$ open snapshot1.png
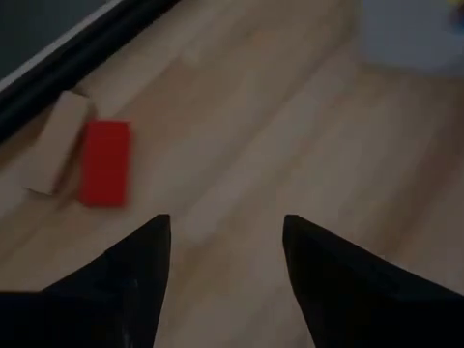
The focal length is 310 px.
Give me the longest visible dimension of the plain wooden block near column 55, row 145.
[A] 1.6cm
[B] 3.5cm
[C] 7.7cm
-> [C]
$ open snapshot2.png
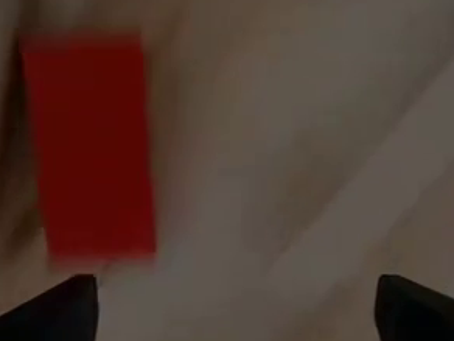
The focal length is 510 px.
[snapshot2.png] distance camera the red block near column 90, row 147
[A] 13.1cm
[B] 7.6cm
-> [A]
